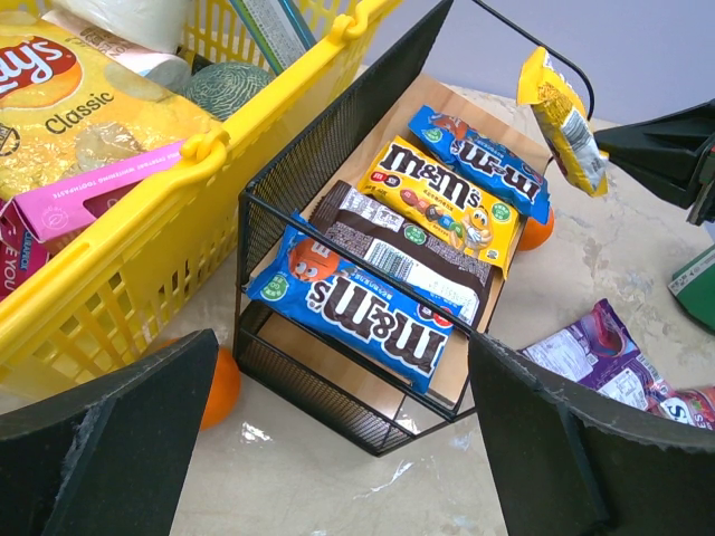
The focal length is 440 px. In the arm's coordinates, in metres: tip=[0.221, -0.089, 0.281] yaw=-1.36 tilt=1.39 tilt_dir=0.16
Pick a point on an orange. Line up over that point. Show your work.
Orange: pixel (225, 391)
Going straight down, the gripper lands at: (263, 458)
Offset right in the picture ≈ -0.039 m
Offset up in the picture ≈ 0.040 m
Picture right, in the arm's axes = (cos(yaw), sin(yaw)) = (cos(-1.36), sin(-1.36)) = (0.209, -0.978)
Picture up, in the arm's axes = (-sin(yaw), cos(yaw)) = (0.978, 0.209)
Move = offset right * picture right + offset up * picture up = -0.039 * (0.209, -0.978) + 0.040 * (0.978, 0.209) = (0.031, 0.047) m
Goal = tip + move = (0.221, -0.089) + (0.031, 0.047) = (0.252, -0.042) m
Length of the move = sqrt(0.031^2 + 0.047^2) = 0.056 m
Already lined up (within 0.02 m)? 0.056 >= 0.02, so no
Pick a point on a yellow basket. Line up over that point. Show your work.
Yellow basket: pixel (85, 317)
Going straight down, the gripper lands at: (263, 458)
Offset right in the picture ≈ -0.111 m
Offset up in the picture ≈ 0.038 m
Picture right, in the arm's axes = (cos(yaw), sin(yaw)) = (cos(-1.36), sin(-1.36)) = (0.209, -0.978)
Picture up, in the arm's axes = (-sin(yaw), cos(yaw)) = (0.978, 0.209)
Move = offset right * picture right + offset up * picture up = -0.111 * (0.209, -0.978) + 0.038 * (0.978, 0.209) = (0.014, 0.117) m
Goal = tip + move = (0.221, -0.089) + (0.014, 0.117) = (0.235, 0.028) m
Length of the move = sqrt(0.014^2 + 0.117^2) = 0.118 m
Already lined up (within 0.02 m)? 0.118 >= 0.02, so no
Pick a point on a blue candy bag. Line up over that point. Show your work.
Blue candy bag: pixel (483, 161)
Going straight down, the gripper lands at: (263, 458)
Offset right in the picture ≈ 0.134 m
Offset up in the picture ≈ 0.204 m
Picture right, in the arm's axes = (cos(yaw), sin(yaw)) = (cos(-1.36), sin(-1.36)) = (0.209, -0.978)
Picture up, in the arm's axes = (-sin(yaw), cos(yaw)) = (0.978, 0.209)
Move = offset right * picture right + offset up * picture up = 0.134 * (0.209, -0.978) + 0.204 * (0.978, 0.209) = (0.228, -0.088) m
Goal = tip + move = (0.221, -0.089) + (0.228, -0.088) = (0.449, -0.177) m
Length of the move = sqrt(0.228^2 + (-0.088)^2) = 0.244 m
Already lined up (within 0.02 m)? 0.244 >= 0.02, so no
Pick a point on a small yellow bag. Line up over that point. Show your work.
Small yellow bag: pixel (556, 106)
Going straight down, the gripper lands at: (263, 458)
Offset right in the picture ≈ 0.150 m
Offset up in the picture ≈ 0.195 m
Picture right, in the arm's axes = (cos(yaw), sin(yaw)) = (cos(-1.36), sin(-1.36)) = (0.209, -0.978)
Picture up, in the arm's axes = (-sin(yaw), cos(yaw)) = (0.978, 0.209)
Move = offset right * picture right + offset up * picture up = 0.150 * (0.209, -0.978) + 0.195 * (0.978, 0.209) = (0.222, -0.106) m
Goal = tip + move = (0.221, -0.089) + (0.222, -0.106) = (0.443, -0.195) m
Length of the move = sqrt(0.222^2 + (-0.106)^2) = 0.246 m
Already lined up (within 0.02 m)? 0.246 >= 0.02, so no
